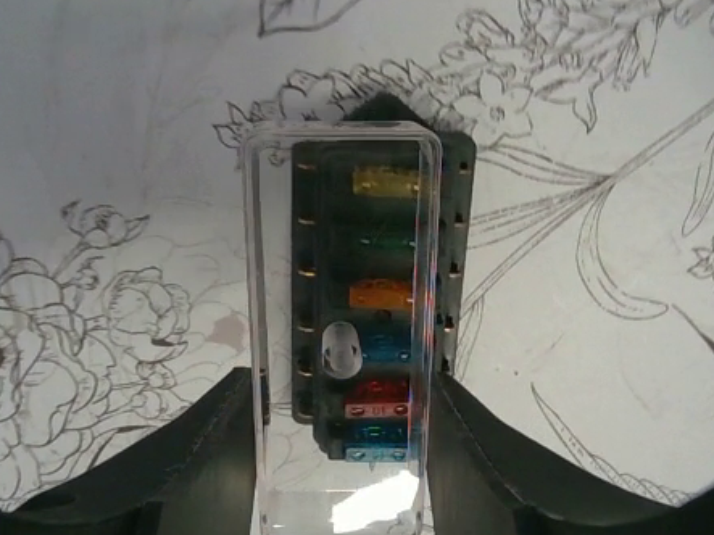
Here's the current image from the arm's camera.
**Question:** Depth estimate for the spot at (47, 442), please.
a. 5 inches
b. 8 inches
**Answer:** b

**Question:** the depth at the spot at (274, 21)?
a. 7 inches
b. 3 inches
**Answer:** a

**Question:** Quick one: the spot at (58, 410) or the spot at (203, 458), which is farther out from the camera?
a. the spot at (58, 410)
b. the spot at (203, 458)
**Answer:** a

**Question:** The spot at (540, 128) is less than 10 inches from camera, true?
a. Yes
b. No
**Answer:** a

